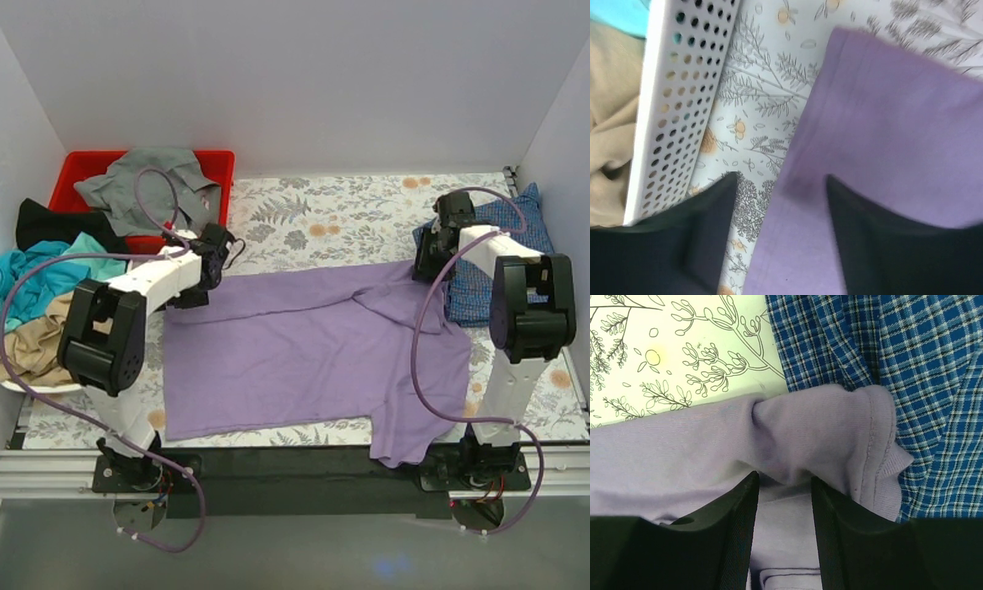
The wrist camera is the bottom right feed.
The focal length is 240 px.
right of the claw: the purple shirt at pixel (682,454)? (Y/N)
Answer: N
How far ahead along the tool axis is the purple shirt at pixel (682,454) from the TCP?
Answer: about 1.5 cm
